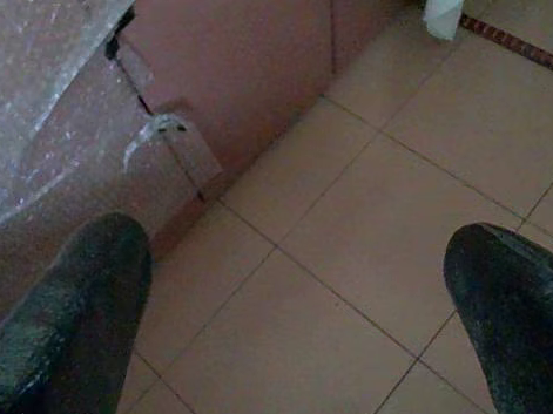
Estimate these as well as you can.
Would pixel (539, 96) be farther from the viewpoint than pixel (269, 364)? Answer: yes
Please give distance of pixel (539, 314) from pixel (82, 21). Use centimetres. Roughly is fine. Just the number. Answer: 36
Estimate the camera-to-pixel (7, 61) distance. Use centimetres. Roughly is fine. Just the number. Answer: 32
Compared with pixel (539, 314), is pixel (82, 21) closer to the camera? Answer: no
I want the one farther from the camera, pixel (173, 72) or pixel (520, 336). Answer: pixel (173, 72)
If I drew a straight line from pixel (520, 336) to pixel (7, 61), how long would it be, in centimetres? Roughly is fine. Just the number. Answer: 35
